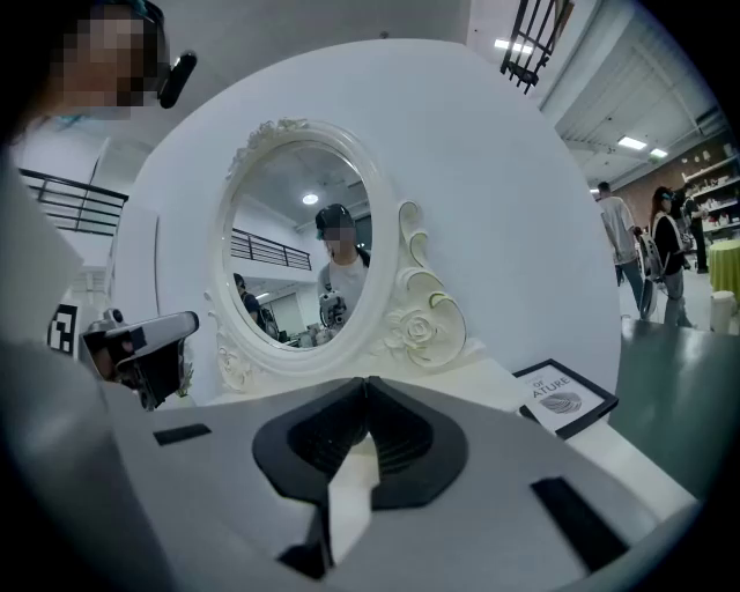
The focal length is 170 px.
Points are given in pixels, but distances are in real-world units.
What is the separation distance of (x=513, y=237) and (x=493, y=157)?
19.3 cm

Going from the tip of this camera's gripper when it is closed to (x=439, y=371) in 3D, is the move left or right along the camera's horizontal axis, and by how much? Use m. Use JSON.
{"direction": "right", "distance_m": 0.133}

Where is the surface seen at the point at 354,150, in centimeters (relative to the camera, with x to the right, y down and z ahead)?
(-4.0, -30.7, 31.9)

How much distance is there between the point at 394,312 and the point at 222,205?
23.33 inches

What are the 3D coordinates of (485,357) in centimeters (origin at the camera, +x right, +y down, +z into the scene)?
(21.3, 12.6, 28.6)

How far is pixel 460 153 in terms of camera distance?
0.299m

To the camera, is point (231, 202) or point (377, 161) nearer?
point (377, 161)

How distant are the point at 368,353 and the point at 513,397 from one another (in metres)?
0.251

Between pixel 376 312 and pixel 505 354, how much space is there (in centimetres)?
28.0

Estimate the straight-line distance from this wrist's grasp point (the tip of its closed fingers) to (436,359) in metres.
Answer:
0.240

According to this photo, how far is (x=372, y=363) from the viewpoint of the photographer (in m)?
0.327

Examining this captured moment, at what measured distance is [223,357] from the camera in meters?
0.405

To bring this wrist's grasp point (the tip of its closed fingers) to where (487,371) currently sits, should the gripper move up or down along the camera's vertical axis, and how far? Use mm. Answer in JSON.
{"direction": "down", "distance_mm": 83}

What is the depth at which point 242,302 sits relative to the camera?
0.436 meters

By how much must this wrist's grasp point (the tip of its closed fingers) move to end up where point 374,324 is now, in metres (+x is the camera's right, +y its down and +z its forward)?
(0.010, 0.007, 0.209)

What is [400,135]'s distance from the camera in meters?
0.319

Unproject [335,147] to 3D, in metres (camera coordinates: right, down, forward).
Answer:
(-0.088, -0.346, 0.344)

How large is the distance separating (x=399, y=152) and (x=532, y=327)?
46.3 cm

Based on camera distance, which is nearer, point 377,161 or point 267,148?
point 377,161

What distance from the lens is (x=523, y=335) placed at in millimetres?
282

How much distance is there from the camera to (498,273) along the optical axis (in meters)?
0.288

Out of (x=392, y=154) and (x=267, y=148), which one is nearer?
(x=392, y=154)

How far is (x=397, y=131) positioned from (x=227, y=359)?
0.737 m

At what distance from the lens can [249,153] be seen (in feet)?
1.230

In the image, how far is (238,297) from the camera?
1.426 feet
